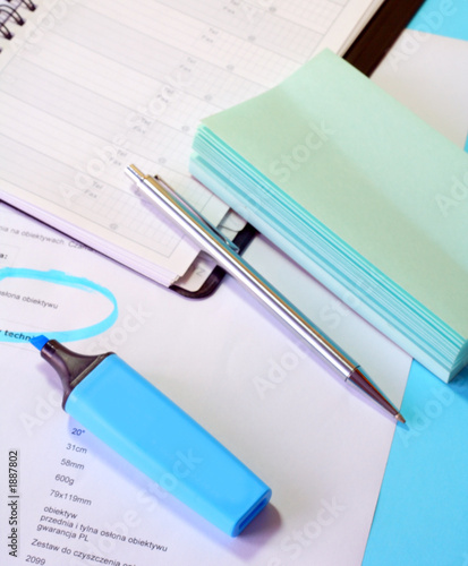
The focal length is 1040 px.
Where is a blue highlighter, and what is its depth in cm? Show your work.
Location: (155, 436)
Edge pixels: (33, 339), (255, 515)
Span in the image = sqrt((255 - 33)^2 + (515 - 339)^2) = 283 px
Physical span ≈ 8.8 cm
Distance = focal length * physical span / span in the image = 1040 * 8.8 / 283 = 32.3 cm
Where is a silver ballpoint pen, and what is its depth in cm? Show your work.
Location: (253, 281)
Edge pixels: (130, 165), (402, 421)
Span in the image = sqrt((402 - 130)^2 + (421 - 165)^2) = 374 px
Physical span ≈ 12.8 cm
Distance = focal length * physical span / span in the image = 1040 * 12.8 / 374 = 35.6 cm
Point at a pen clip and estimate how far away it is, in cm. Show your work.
Location: (198, 215)
Edge pixels: (153, 176), (238, 251)
Span in the image = sqrt((238 - 153)^2 + (251 - 176)^2) = 113 px
Physical span ≈ 4.0 cm
Distance = focal length * physical span / span in the image = 1040 * 4.0 / 113 = 36.8 cm
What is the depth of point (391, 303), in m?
0.350
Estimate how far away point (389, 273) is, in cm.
34.4
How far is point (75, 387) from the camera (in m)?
0.326
